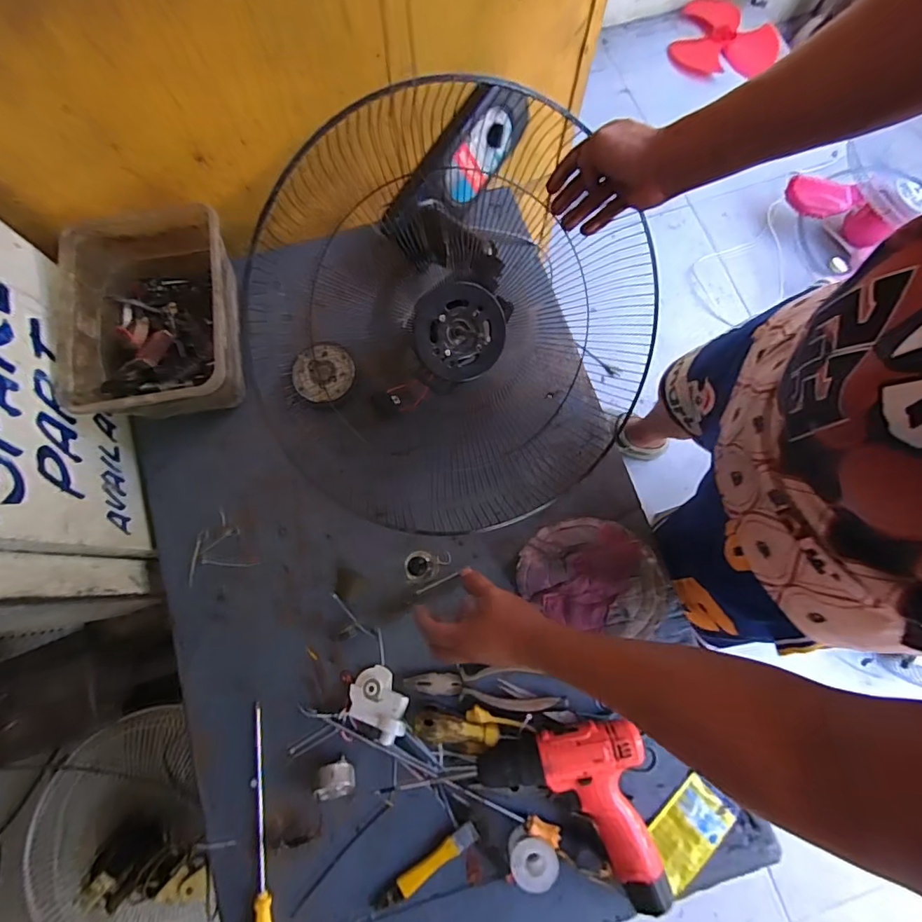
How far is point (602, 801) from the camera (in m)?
0.52
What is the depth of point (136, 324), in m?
0.60
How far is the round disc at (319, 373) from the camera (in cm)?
69.8
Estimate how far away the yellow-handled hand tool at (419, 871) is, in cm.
56.2
